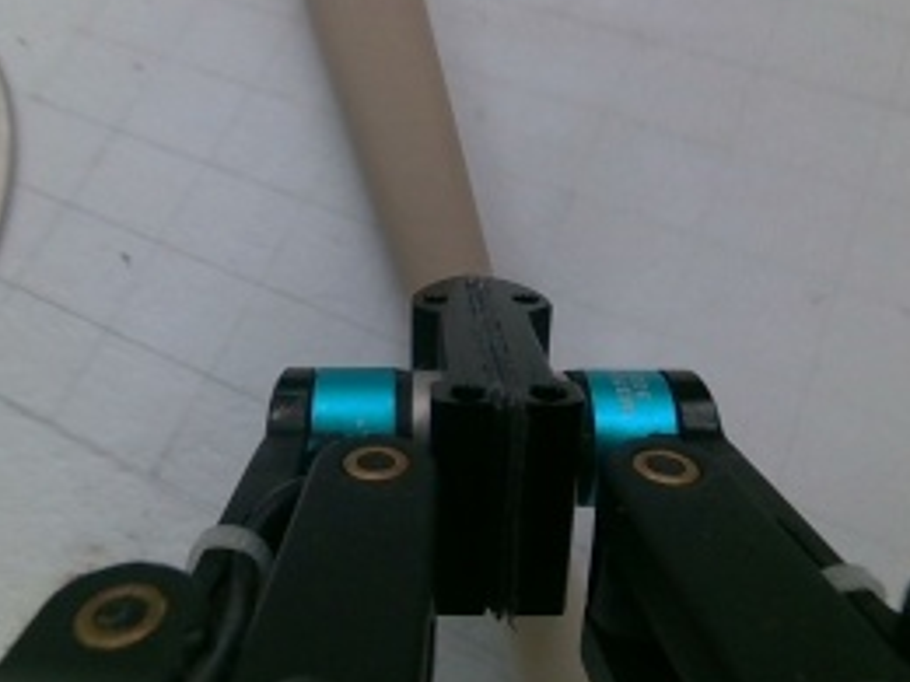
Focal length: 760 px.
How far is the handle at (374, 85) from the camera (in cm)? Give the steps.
True span ≈ 2.1 cm
Edges: (336, 96), (437, 68)
Apparent span = √((437 - 336)² + (96 - 68)²) = 105 px
Depth = focal length · true span / apparent span = 760 · 2.1 / 105 = 15.2 cm
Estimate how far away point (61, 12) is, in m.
0.177
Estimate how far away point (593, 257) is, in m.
0.138
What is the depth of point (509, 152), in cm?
14.9
